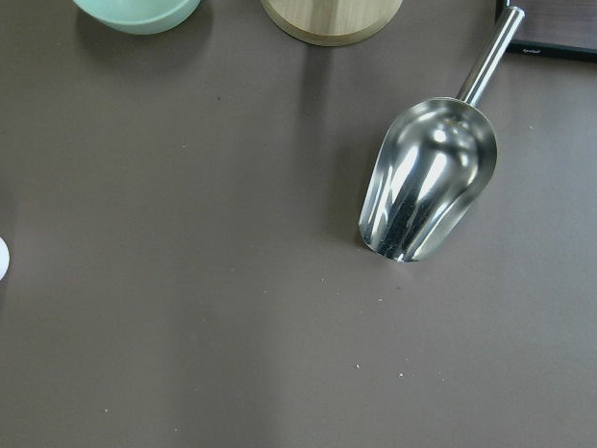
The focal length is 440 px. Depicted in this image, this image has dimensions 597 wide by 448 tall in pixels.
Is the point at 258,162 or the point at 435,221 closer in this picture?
the point at 435,221

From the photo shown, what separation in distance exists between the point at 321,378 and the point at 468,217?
201 mm

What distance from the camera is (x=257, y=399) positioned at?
15.69 inches

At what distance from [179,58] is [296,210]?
0.189 m

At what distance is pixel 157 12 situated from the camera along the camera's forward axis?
0.423m

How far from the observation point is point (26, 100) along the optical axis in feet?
1.412

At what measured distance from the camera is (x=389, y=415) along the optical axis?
1.300ft

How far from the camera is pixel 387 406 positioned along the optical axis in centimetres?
39.7

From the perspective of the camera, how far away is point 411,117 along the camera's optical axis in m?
0.385

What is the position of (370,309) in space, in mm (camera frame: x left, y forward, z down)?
(-66, 407, 78)

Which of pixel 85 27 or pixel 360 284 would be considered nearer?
pixel 360 284

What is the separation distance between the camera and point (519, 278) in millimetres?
409

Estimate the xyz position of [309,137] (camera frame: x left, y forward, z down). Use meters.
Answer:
(-0.010, 0.425, -0.082)

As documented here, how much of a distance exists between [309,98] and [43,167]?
0.262 meters

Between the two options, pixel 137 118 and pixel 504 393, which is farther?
pixel 137 118

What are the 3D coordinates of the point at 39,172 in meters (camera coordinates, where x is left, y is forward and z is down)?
(0.246, 0.423, -0.049)

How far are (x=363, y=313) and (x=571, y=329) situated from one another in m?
0.189

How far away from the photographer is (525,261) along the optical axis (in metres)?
0.410

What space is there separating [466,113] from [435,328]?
0.191m

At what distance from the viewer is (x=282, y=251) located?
0.413 m

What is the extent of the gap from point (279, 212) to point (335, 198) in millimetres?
54
